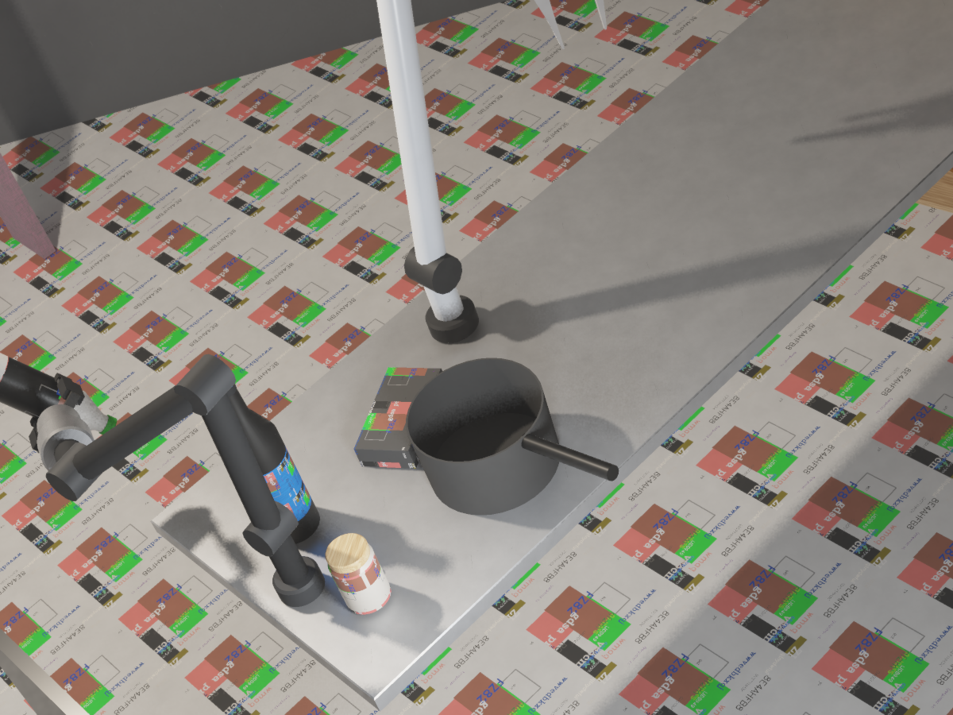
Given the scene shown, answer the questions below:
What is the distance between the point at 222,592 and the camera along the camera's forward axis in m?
3.484

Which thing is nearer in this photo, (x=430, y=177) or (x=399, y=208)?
(x=430, y=177)

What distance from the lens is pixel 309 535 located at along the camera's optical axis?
8.343 ft

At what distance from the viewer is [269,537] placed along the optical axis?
2356 millimetres

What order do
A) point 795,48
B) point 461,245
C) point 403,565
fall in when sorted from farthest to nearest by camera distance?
1. point 461,245
2. point 795,48
3. point 403,565

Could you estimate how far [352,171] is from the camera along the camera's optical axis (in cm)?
436.2

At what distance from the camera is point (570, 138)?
13.862 ft

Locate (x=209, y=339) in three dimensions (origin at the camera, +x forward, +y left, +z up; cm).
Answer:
(404.8, 61.1, 4.1)

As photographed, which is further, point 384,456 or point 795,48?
point 795,48

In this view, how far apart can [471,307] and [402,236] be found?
1.405 metres

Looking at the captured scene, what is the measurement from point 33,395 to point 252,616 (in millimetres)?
1049

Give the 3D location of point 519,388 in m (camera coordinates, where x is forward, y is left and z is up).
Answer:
(2.557, -0.063, -0.044)

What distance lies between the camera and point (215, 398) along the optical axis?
2161 mm

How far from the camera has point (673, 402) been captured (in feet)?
8.344

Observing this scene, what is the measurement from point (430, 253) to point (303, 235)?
1620 millimetres

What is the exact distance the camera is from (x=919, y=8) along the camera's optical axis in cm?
304.8

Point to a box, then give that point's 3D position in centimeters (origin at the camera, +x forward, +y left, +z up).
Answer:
[390, 419], at (261.3, 12.7, -9.2)

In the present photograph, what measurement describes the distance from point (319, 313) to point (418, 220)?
141.7cm

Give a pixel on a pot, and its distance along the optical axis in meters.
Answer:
(484,427), 2.603 meters
